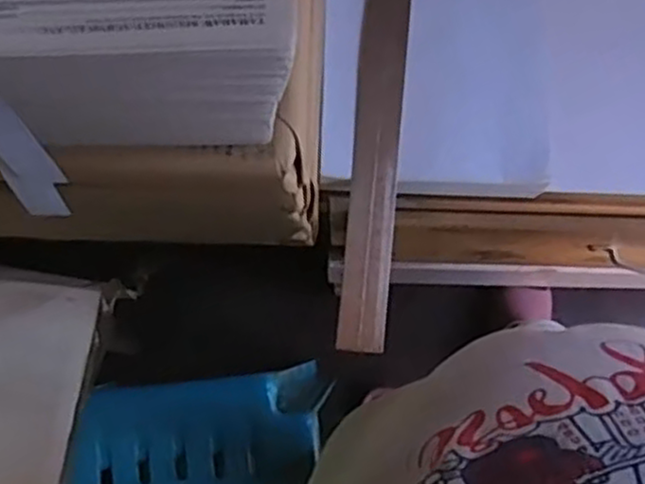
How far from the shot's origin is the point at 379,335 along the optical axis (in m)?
0.642

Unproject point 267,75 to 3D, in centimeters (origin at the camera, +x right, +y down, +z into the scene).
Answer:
(-2.8, -8.7, 38.1)

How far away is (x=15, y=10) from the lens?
1.213ft

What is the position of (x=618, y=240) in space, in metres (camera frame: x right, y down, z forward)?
(0.344, -0.002, 0.837)

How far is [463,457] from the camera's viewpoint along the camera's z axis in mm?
311

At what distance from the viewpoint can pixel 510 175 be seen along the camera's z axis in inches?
26.65

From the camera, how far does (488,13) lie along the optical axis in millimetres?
684

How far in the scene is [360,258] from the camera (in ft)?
2.164

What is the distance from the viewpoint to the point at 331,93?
2.224 ft

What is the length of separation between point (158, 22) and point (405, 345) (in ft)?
3.718

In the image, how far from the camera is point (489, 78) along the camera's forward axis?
68.3 cm

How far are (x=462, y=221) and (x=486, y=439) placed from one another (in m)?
0.483

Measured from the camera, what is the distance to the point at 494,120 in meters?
0.683

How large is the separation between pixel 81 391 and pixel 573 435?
525 millimetres

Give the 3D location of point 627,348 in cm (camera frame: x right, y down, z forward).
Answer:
(16.6, 5.7, 39.3)
